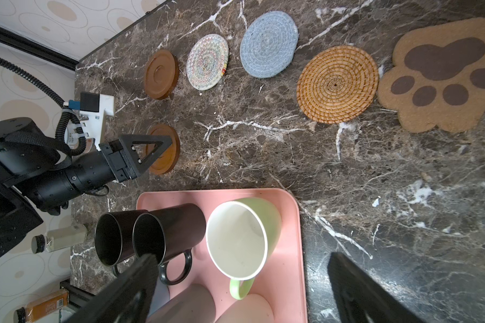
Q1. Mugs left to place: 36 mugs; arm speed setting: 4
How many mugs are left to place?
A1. 36 mugs

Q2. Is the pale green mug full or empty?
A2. The pale green mug looks empty.

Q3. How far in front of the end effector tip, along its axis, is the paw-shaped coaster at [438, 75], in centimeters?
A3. 16.8

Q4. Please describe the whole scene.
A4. A dark marbled surface holds a pink tray with several mugs in it, including pale green and dark ones. Round coasters in brown, blue, tan and a pale speckled pattern lie beyond the tray, along with a brown paw-shaped one. A black robot arm with a gripper reaches in from the left.

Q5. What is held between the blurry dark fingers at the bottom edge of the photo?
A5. Nothing.

